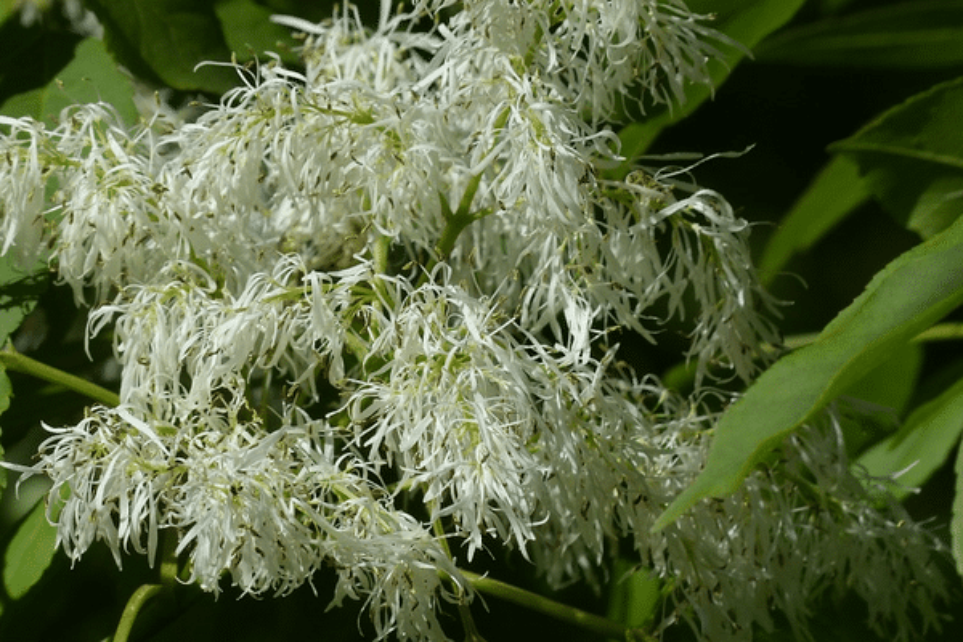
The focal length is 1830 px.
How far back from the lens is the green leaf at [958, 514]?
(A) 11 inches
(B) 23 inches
B
